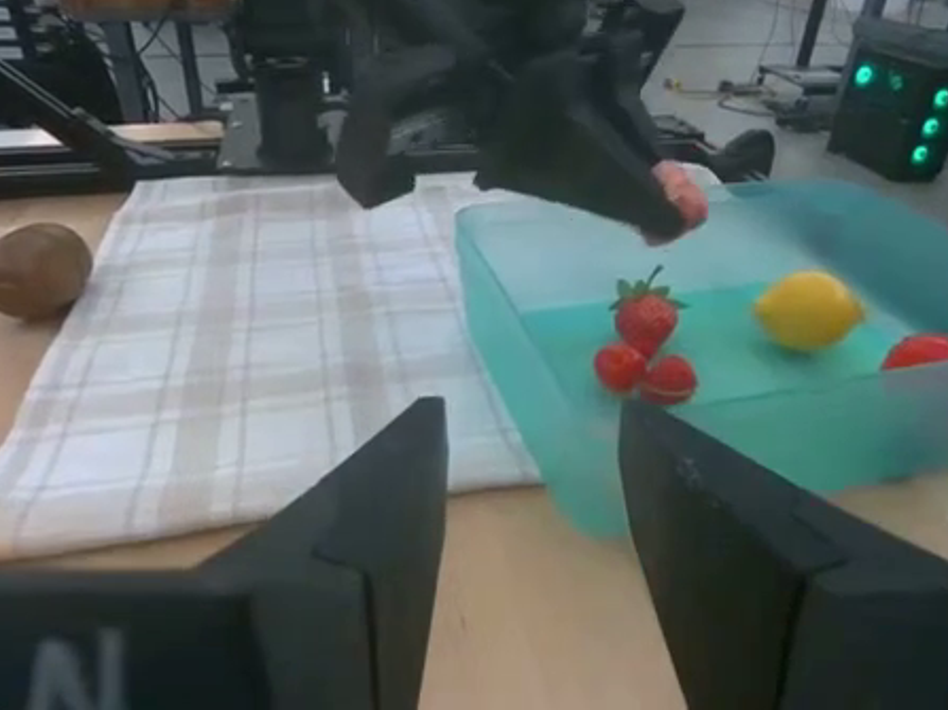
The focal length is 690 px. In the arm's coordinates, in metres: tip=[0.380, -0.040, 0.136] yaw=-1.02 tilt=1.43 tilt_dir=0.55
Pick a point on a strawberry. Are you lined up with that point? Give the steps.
Strawberry: pixel (647, 310)
Going straight down, the gripper lands: below the image
Error right in the image ≈ 0.085 m
Error up in the image ≈ 0.238 m
Image right, in the arm's axes = (cos(yaw), sin(yaw)) = (cos(-1.02), sin(-1.02)) = (0.523, -0.852)
Image up, in the arm's axes = (-sin(yaw), cos(yaw)) = (0.852, 0.523)
Move = error right * image right + error up * image up = 0.085 * (0.523, -0.852) + 0.238 * (0.852, 0.523) = (0.247, 0.052) m
Target = tip + move = (0.380, -0.040) + (0.247, 0.052) = (0.627, 0.012) m
Distance to move = sqrt(0.247^2 + 0.052^2) = 0.252 m
Lined up (within 0.02 m)? 0.252 >= 0.02, so no
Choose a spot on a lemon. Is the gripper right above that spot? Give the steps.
Lemon: pixel (806, 308)
Going straight down, the gripper lands: below the image
Error right in the image ≈ 0.170 m
Error up in the image ≈ 0.236 m
Image right, in the arm's axes = (cos(yaw), sin(yaw)) = (cos(-1.02), sin(-1.02)) = (0.523, -0.852)
Image up, in the arm's axes = (-sin(yaw), cos(yaw)) = (0.852, 0.523)
Move = error right * image right + error up * image up = 0.170 * (0.523, -0.852) + 0.236 * (0.852, 0.523) = (0.290, -0.021) m
Target = tip + move = (0.380, -0.040) + (0.290, -0.021) = (0.670, -0.061) m
Distance to move = sqrt(0.290^2 + (-0.021)^2) = 0.291 m
Lined up (within 0.02 m)? 0.291 >= 0.02, so no
